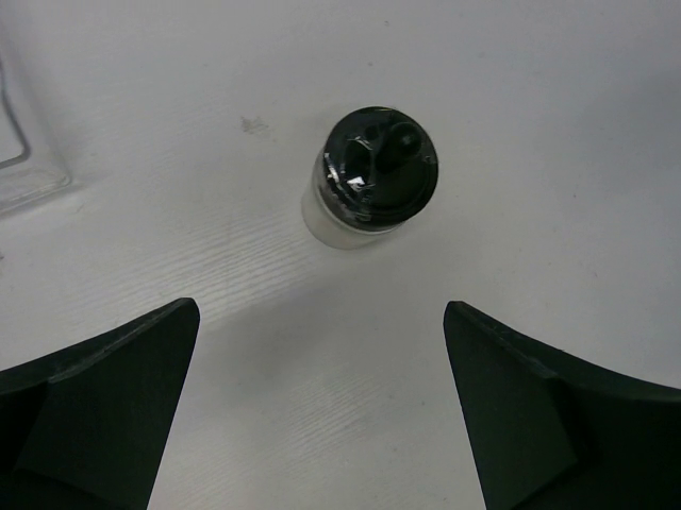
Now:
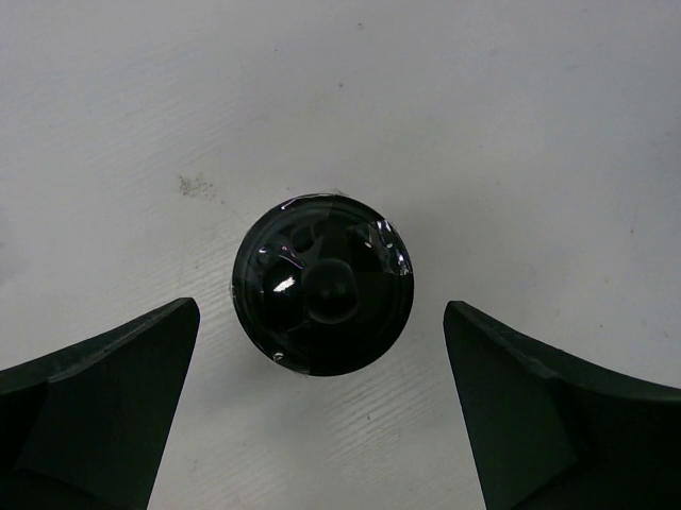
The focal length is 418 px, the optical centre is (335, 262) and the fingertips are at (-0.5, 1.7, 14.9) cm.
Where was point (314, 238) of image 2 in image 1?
[379, 128]
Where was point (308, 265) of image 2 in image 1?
[375, 143]
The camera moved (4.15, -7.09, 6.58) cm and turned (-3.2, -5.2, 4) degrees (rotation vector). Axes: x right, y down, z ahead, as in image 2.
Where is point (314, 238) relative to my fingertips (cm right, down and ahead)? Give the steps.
Match in image 1: (379, 128)
Lens distortion: small
With the camera's turn undone = (379, 128) rotated by (3.2, 5.2, -4) degrees = (408, 96)
Shift in y = 96 − 238 = -142 px
Pixels from centre = 96 − 262 = -166 px
Depth = (focal length × move down − pixels from centre × move ahead) ÷ shift = (418 × (-7.09) − (-166) × 6.58) ÷ (-142) = (-2963.62 − (-1092.28)) ÷ (-142) = -1871.34 ÷ (-142) = 13.2 cm
Right of the camera = (x − centre x) × depth ÷ focal length = (314 − 335) × 13.2 ÷ 418 = -0.7 cm
Down from the camera = (y − centre y) × depth ÷ focal length = (238 − 262) × 13.2 ÷ 418 = -0.8 cm
From the fingertips = (right, down, depth) − fingertips = (-0.7, -0.8, 13.2) − (-0.5, 1.7, 14.9) = (-0.2, -2.5, -1.7) cm
Is that point where the fingertips would close? no
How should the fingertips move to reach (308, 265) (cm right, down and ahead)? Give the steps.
Match in image 1: (375, 143)
Lens distortion: small
With the camera's turn undone = (375, 143) rotated by (3.2, 5.2, -4) degrees = (405, 112)
Shift in y = 112 − 265 = -153 px
Pixels from centre = 112 − 262 = -150 px
Depth = (focal length × move down − pixels from centre × move ahead) ÷ shift = (418 × (-7.09) − (-150) × 6.58) ÷ (-153) = (-2963.62 − (-987)) ÷ (-153) = -1976.62 ÷ (-153) = 12.9 cm
Right of the camera = (x − centre x) × depth ÷ focal length = (308 − 335) × 12.9 ÷ 418 = -0.8 cm
Down from the camera = (y − centre y) × depth ÷ focal length = (265 − 262) × 12.9 ÷ 418 = 0.1 cm
From the fingertips = (right, down, depth) − fingertips = (-0.8, 0.1, 12.9) − (-0.5, 1.7, 14.9) = (-0.3, -1.6, -2.0) cm
Is that point where the fingertips would close? no
